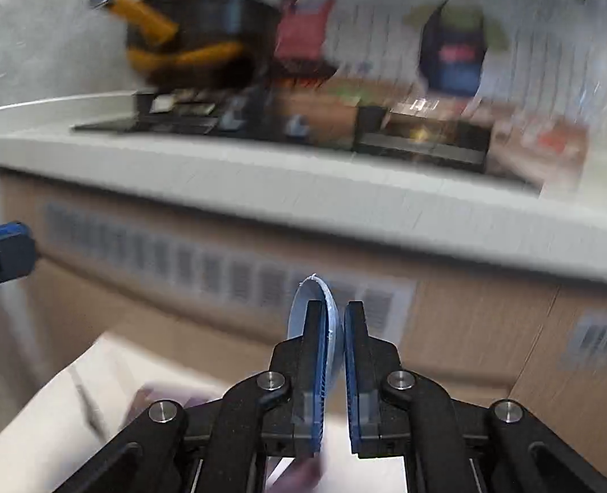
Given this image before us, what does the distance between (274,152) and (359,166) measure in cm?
8.1

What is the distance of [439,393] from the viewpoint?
7.2cm

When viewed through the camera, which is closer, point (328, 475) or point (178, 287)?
point (328, 475)

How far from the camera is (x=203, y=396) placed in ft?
1.449

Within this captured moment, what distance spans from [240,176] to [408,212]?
0.499 feet

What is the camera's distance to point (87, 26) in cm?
61.0

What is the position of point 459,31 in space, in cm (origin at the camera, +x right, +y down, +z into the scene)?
(36.2, -50.6, 65.8)

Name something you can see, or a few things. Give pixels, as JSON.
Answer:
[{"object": "blue spoon", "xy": [333, 325]}, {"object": "white worktop", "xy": [51, 432]}]

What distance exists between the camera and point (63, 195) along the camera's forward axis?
17.30 inches

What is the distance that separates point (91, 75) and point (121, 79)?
11.5 centimetres

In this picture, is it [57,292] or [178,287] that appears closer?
[178,287]

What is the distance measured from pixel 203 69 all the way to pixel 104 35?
0.458 meters

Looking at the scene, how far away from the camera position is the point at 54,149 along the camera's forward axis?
380 mm

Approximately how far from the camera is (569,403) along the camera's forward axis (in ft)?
1.068

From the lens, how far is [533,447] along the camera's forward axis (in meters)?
0.052

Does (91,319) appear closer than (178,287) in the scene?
No

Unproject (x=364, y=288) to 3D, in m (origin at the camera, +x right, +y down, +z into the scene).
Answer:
(0.060, 0.042, 0.345)

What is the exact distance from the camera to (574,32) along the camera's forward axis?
55.0 cm
